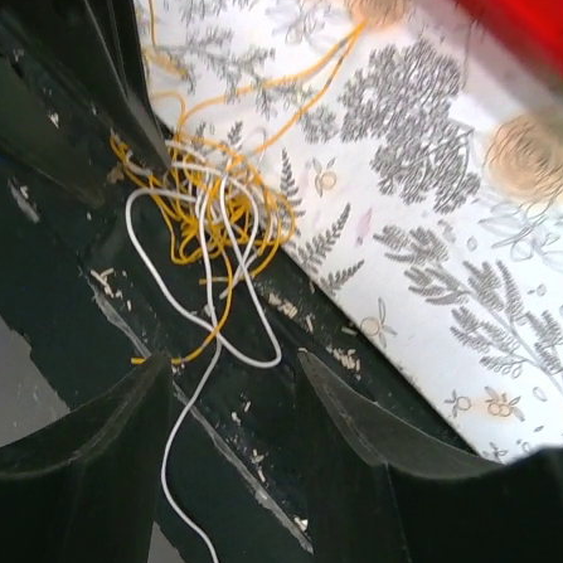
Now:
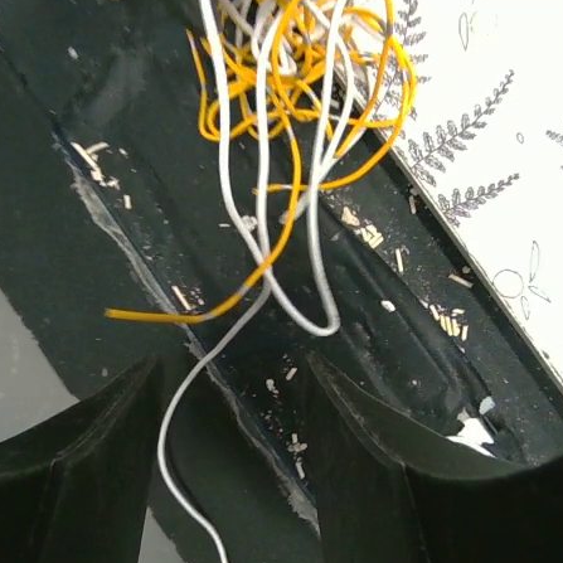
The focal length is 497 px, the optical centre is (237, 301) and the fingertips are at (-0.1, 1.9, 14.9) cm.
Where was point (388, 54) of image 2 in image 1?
[278, 201]
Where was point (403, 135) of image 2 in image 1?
[294, 246]
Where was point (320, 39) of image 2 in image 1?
[237, 195]
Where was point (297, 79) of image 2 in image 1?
[225, 222]
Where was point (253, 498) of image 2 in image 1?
[231, 502]
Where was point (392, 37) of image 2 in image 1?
[278, 192]
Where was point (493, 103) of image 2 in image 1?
[341, 223]
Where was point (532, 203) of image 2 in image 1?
[373, 276]
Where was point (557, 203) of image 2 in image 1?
[387, 275]
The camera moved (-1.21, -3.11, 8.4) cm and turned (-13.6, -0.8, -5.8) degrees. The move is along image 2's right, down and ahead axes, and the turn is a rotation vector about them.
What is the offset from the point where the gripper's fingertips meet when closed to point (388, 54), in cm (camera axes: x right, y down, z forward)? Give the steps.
Match in image 1: (278, 201)
Lens distortion: small
With the camera's turn undone = (278, 201) rotated by (13.6, 0.8, 5.8) degrees = (306, 75)
Parallax in x = 306 - 388 = -82 px
Pixels from centre = 306 - 237 = 69 px
Depth = (focal length · move right - pixels from centre · move ahead) / parallax = (497 · (-1.21) - 69 · 8.4) / (-82) = (-601.37 - 579.6) / (-82) = -1180.97 / (-82) = 14.4 cm
Right of the camera = (x - centre x) · depth / focal length = (388 - 237) · 14.4 / 497 = 4.4 cm
Down from the camera = (y - centre y) · depth / focal length = (54 - 301) · 14.4 / 497 = -7.2 cm
From the fingertips = (right, down, depth) - fingertips = (4.4, -7.2, 14.4) - (-0.1, 1.9, 14.9) = (4.5, -9.1, -0.5) cm
Between the fingers? no
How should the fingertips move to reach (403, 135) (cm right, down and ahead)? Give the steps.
Match in image 1: (294, 246)
Lens distortion: small
With the camera's turn undone = (294, 246) rotated by (13.6, 0.8, 5.8) degrees = (316, 128)
Parallax in x = 316 - 403 = -87 px
Pixels from centre = 316 - 237 = 79 px
Depth = (focal length · move right - pixels from centre · move ahead) / parallax = (497 · (-1.21) - 79 · 8.4) / (-87) = (-601.37 - 663.6) / (-87) = -1264.97 / (-87) = 14.5 cm
Right of the camera = (x - centre x) · depth / focal length = (403 - 237) · 14.5 / 497 = 4.8 cm
Down from the camera = (y - centre y) · depth / focal length = (135 - 301) · 14.5 / 497 = -4.8 cm
From the fingertips = (right, down, depth) - fingertips = (4.8, -4.8, 14.5) - (-0.1, 1.9, 14.9) = (4.9, -6.7, -0.4) cm
Between the fingers? no
